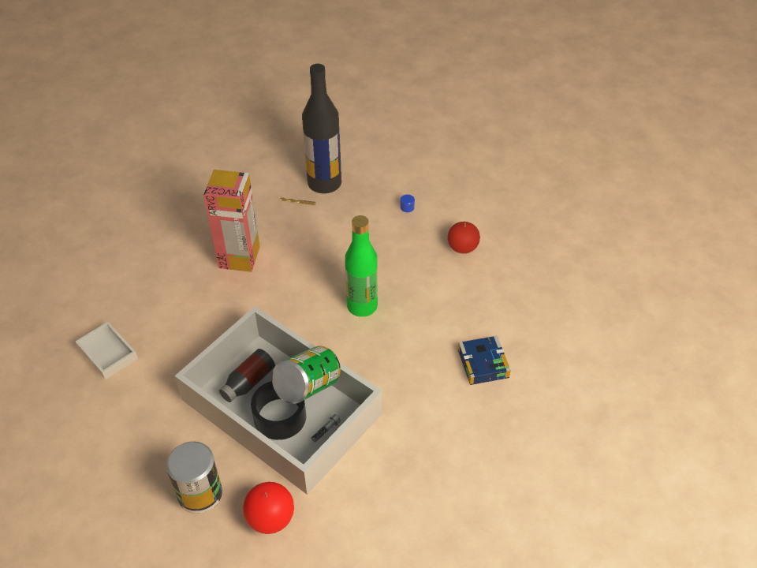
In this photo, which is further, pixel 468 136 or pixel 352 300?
pixel 468 136

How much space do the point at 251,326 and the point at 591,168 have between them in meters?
0.865

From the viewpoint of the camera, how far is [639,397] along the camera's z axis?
5.231 feet

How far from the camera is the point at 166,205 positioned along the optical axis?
1.922 metres

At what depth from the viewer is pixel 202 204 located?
1.923 metres

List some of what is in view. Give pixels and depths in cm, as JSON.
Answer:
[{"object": "cylinder", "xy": [407, 203], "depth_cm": 188.7}, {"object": "tray", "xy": [106, 350], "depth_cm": 166.2}]

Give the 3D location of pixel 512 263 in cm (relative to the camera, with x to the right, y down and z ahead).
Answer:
(27.3, -4.3, 181.0)

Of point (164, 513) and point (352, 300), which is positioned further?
point (352, 300)

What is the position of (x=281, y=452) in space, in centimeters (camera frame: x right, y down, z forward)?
(-15.8, 27.3, 143.7)

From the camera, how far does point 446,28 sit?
7.752ft

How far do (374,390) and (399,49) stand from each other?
111.7cm

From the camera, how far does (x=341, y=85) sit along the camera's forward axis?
7.220 feet

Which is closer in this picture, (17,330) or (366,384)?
(366,384)

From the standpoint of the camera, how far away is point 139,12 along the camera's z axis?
2.417 metres

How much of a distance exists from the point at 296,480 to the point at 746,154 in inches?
50.75

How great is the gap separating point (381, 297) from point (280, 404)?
0.311 metres

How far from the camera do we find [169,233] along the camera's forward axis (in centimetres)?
186.6

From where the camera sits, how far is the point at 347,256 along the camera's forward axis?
162.0 cm
